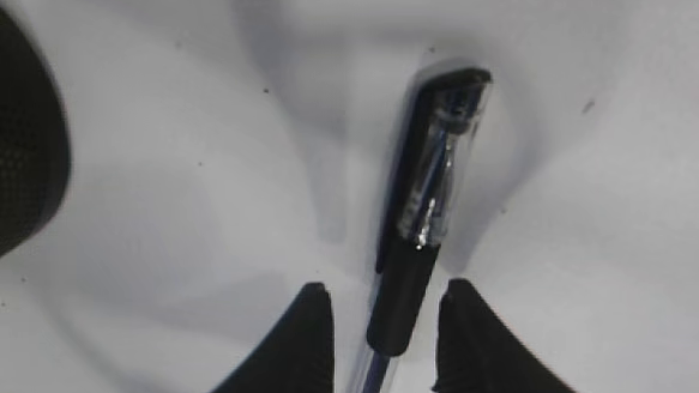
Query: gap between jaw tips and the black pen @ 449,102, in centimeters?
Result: Approximately 4.3 cm
